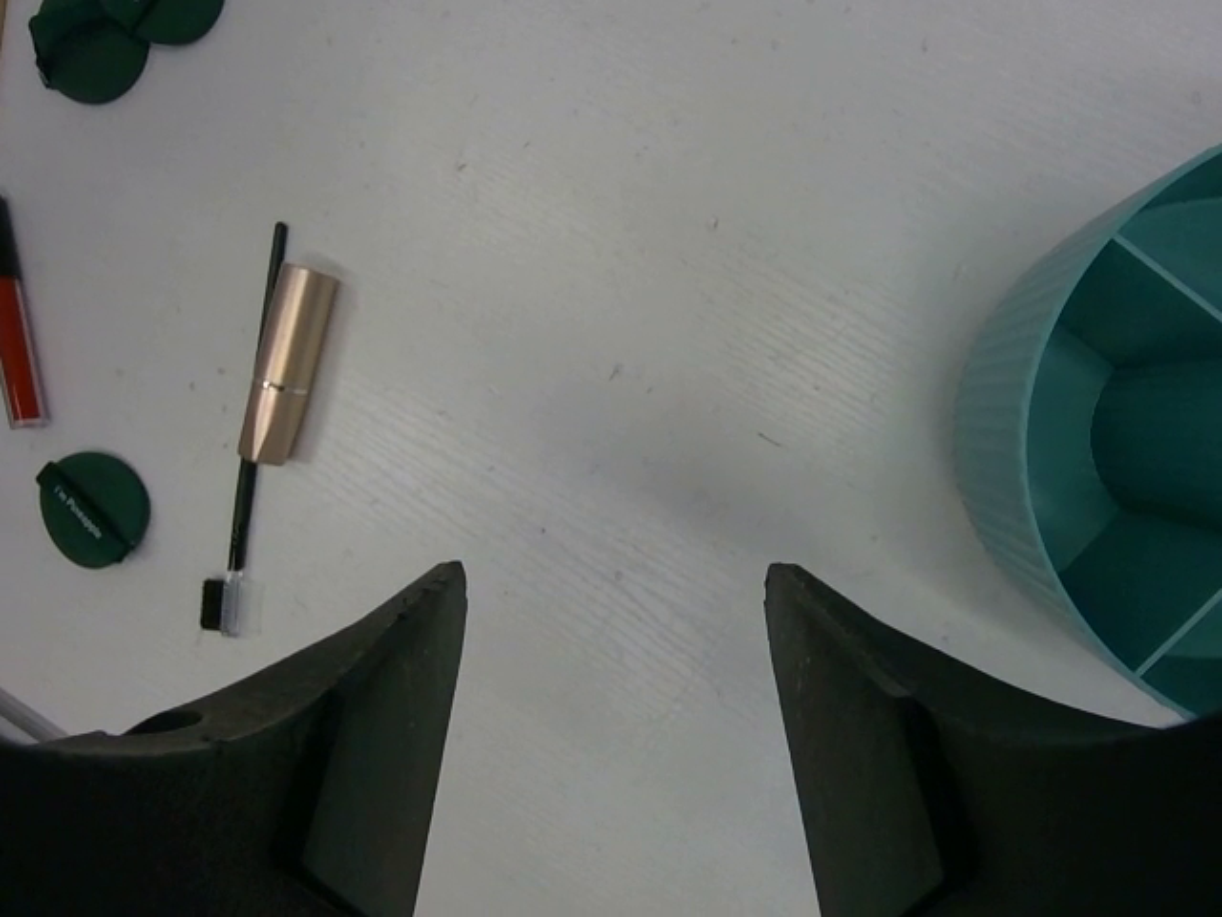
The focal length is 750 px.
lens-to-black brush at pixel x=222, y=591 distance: 31.5 centimeters
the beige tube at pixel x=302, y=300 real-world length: 7.8 centimeters
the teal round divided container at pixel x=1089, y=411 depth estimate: 23.2 centimeters
